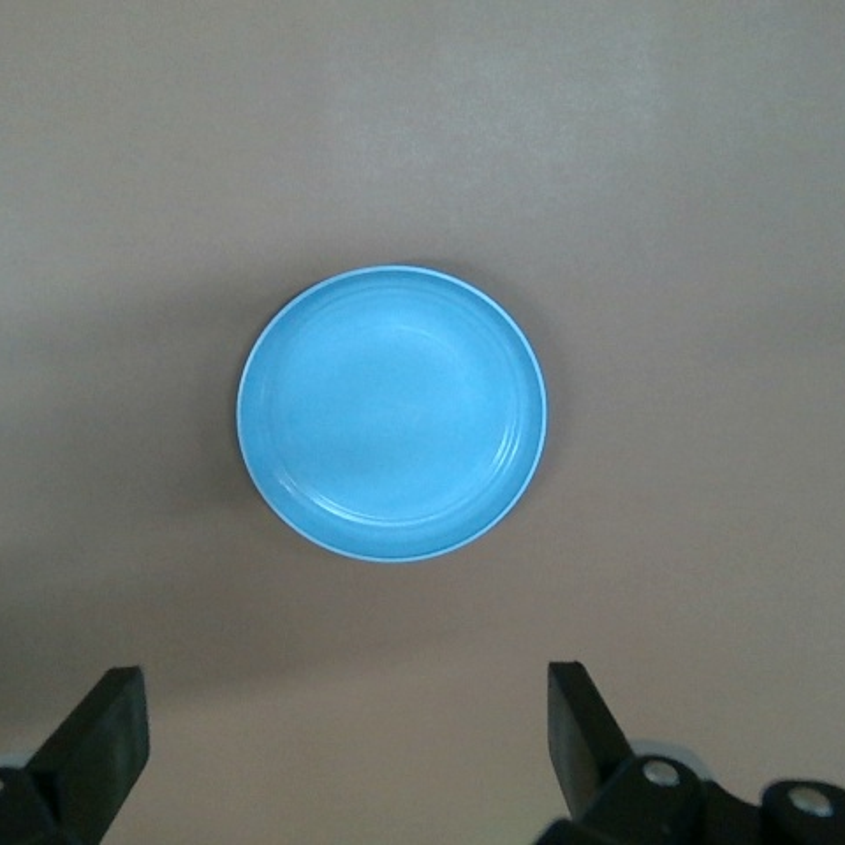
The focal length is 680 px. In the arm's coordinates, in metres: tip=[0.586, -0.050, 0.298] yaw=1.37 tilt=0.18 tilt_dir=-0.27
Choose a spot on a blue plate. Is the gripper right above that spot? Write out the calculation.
Blue plate: at (393, 396)
Spot straight below the gripper: (378, 386)
Gap right in the image ≈ 0.010 m
Gap up in the image ≈ -0.007 m
Image right, in the arm's axes = (cos(yaw), sin(yaw)) = (cos(1.37), sin(1.37)) = (0.199, 0.980)
Image up, in the arm's axes = (-sin(yaw), cos(yaw)) = (-0.980, 0.199)
Move = gap right * image right + gap up * image up = 0.010 * (0.199, 0.980) + (-0.007) * (-0.980, 0.199) = (0.009, 0.008) m
Goal = tip + move = (0.586, -0.050) + (0.009, 0.008) = (0.595, -0.042) m
Distance to move = sqrt(0.009^2 + 0.008^2) = 0.012 m
Lined up (within 0.02 m)? 0.012 < 0.02, so yes
